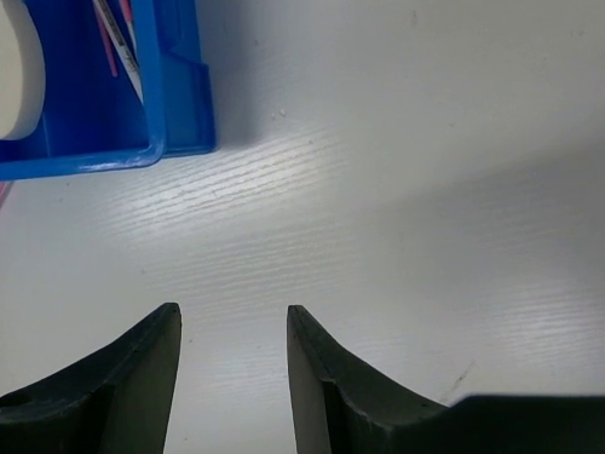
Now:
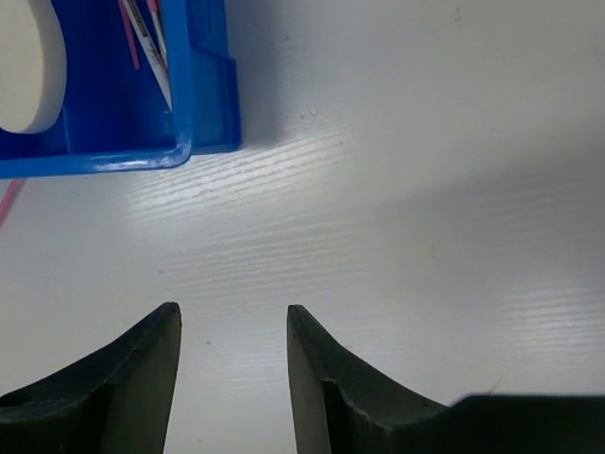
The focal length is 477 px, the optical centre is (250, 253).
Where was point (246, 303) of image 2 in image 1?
[226, 300]
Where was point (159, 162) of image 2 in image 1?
[133, 162]
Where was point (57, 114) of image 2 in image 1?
[37, 120]
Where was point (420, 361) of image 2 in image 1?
[394, 350]
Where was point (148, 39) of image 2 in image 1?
[124, 47]
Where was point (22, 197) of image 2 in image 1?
[7, 205]
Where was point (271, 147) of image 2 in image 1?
[244, 148]
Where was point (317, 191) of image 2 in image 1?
[290, 189]
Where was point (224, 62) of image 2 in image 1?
[197, 67]
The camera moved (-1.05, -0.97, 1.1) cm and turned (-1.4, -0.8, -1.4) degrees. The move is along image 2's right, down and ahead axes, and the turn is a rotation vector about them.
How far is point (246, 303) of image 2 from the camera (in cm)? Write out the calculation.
Match in image 1: (226, 300)
Lens distortion: small
Corrected for the turn = (226, 300) rotated by (1.4, 0.8, 1.4) degrees = (232, 288)
Shift in y = 288 - 303 = -15 px
Pixels from centre = 288 - 253 = 35 px
Depth = (focal length * move down - pixels from centre * move ahead) / shift = (477 * (-0.97) - 35 * 1.1) / (-15) = (-462.69 - 38.5) / (-15) = -501.19 / (-15) = 33.4 cm
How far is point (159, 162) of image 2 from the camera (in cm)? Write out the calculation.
Match in image 1: (133, 162)
Lens distortion: small
Corrected for the turn = (133, 162) rotated by (1.4, 0.8, 1.4) degrees = (142, 147)
Shift in x = 142 - 159 = -17 px
Pixels from centre = 142 - 250 = -108 px
Depth = (focal length * move right - pixels from centre * move ahead) / shift = (477 * (-1.05) - (-108) * 1.1) / (-17) = (-500.85 - (-118.8)) / (-17) = -382.05 / (-17) = 22.5 cm
